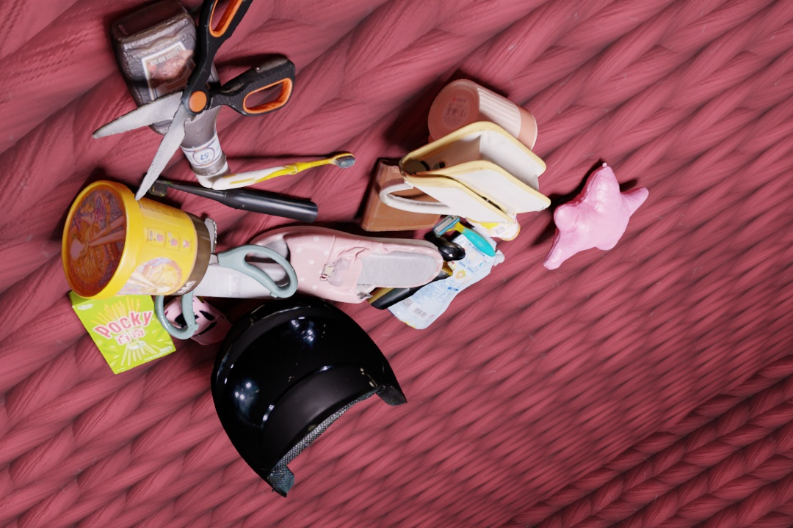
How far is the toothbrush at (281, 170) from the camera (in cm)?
74.5
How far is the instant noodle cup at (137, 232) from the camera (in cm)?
70.4
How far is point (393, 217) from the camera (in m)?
0.862
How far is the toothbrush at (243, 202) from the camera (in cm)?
76.4
